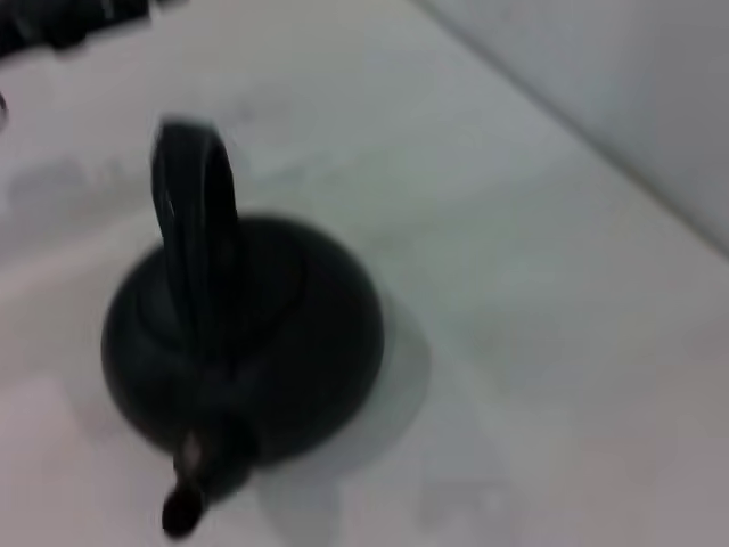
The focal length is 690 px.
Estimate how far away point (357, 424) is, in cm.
33.5
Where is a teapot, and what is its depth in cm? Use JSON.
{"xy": [245, 342], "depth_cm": 27.9}
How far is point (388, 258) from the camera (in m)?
0.403
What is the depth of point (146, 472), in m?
0.335
